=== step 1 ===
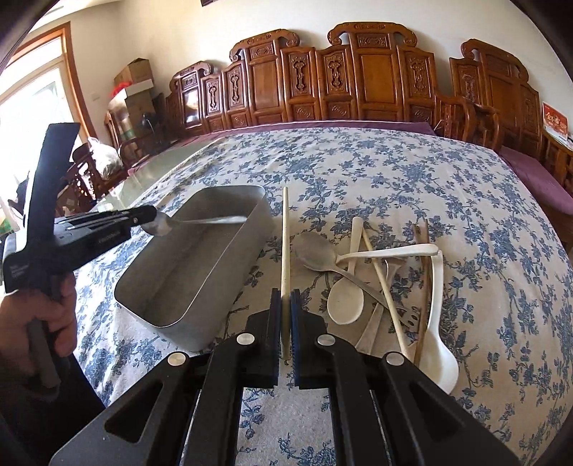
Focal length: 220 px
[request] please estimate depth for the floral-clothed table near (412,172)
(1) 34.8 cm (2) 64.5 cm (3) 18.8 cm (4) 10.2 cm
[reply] (1) 34.8 cm
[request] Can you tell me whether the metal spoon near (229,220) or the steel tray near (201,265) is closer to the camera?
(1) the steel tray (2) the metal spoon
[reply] (1) the steel tray
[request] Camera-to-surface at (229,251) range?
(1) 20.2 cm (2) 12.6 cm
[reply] (1) 20.2 cm
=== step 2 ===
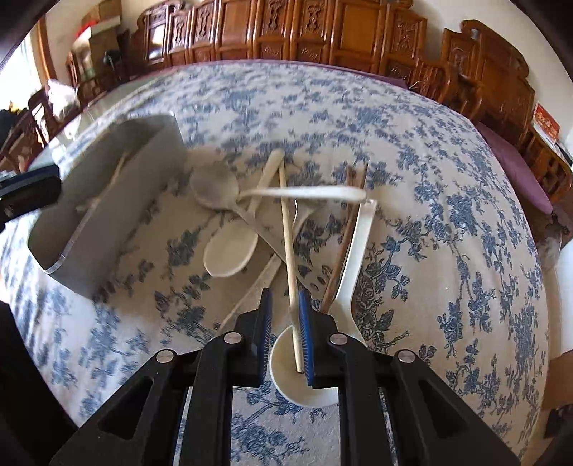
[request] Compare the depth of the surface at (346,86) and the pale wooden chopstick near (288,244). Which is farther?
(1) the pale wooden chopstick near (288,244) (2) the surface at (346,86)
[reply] (2) the surface at (346,86)
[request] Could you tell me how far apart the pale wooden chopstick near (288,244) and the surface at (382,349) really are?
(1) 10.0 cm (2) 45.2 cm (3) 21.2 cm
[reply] (1) 10.0 cm
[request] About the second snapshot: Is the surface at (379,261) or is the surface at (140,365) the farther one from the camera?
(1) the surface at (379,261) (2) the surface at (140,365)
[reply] (1) the surface at (379,261)
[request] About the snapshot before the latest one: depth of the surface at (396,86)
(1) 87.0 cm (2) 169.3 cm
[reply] (1) 87.0 cm
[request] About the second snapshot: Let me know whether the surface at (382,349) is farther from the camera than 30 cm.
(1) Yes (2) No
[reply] (2) No
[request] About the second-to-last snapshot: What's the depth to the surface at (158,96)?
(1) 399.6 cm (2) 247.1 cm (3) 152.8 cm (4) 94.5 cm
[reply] (3) 152.8 cm
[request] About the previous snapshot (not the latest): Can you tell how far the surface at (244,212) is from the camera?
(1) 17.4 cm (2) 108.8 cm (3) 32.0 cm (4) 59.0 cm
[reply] (3) 32.0 cm
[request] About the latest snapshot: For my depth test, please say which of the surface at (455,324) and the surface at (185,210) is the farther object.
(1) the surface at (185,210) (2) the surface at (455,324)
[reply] (1) the surface at (185,210)
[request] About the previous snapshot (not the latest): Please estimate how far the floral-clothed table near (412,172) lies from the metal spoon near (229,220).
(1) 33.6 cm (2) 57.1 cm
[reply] (1) 33.6 cm
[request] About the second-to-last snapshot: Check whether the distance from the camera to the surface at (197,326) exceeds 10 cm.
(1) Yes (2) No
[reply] (1) Yes
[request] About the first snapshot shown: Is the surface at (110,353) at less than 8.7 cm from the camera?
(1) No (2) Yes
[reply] (1) No
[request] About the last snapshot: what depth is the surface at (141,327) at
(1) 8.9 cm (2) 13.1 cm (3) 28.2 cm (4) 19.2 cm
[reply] (2) 13.1 cm
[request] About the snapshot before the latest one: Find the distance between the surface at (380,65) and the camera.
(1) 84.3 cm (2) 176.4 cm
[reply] (1) 84.3 cm
